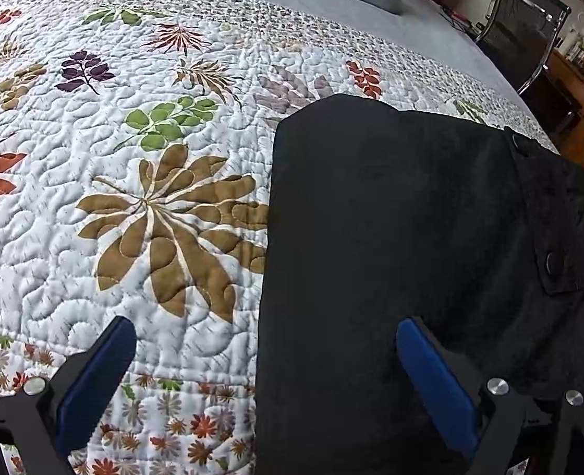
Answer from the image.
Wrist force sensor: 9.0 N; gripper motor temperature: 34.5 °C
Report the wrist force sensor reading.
The wrist force sensor reads 9.0 N.
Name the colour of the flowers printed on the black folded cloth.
The black cloth is plain, without flowers.
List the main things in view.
Floral quilt, black cloth item, gripper fingers, dark chair
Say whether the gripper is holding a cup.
No, there is no cup.
what is distance of the spot at column 463, row 329 to the camera
13.6 cm
Please tell me the depth of the flowered quilt at column 55, row 201 as seen from the camera.
18.0 cm
